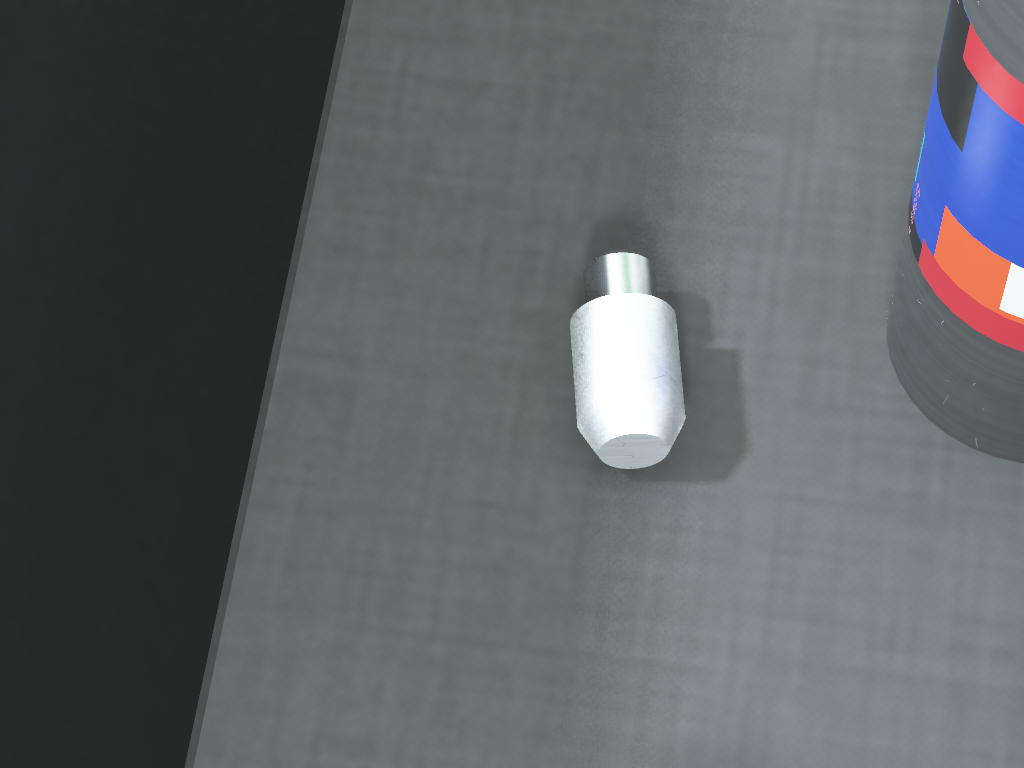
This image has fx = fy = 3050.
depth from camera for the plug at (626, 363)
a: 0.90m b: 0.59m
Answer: b
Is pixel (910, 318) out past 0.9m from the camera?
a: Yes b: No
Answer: b
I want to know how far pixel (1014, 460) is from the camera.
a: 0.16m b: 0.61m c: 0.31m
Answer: b
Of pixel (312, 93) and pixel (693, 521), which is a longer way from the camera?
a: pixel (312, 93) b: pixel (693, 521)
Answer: a
